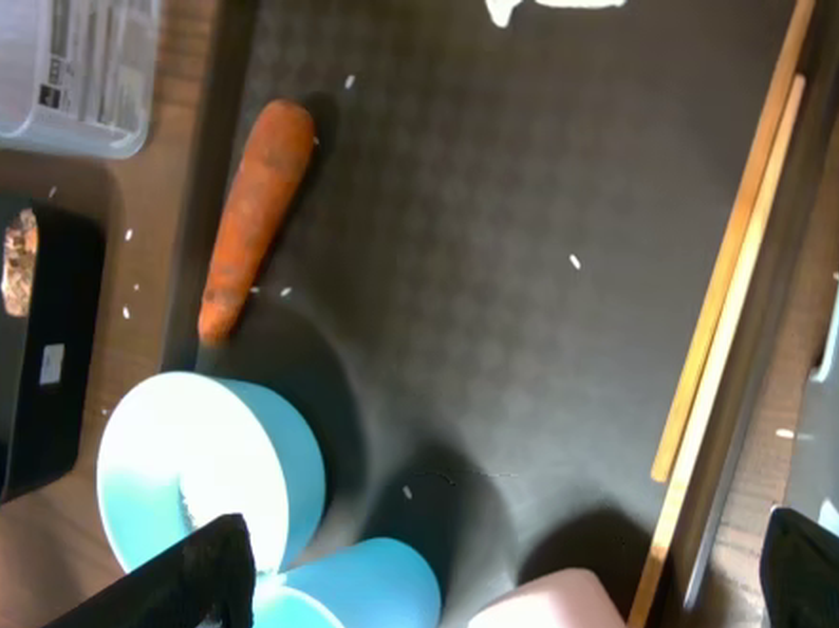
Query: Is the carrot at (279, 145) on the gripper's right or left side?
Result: left
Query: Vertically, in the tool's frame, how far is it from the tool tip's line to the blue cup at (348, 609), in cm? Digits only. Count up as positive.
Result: -12.0
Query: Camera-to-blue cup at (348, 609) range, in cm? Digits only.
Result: 23.4
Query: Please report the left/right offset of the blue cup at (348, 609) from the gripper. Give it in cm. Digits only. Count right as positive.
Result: -6.3
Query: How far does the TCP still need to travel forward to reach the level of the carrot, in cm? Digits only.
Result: 23.0
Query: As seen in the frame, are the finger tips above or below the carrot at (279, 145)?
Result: below
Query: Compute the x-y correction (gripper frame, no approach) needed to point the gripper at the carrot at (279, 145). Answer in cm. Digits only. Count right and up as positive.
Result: [-11.2, 3.4]
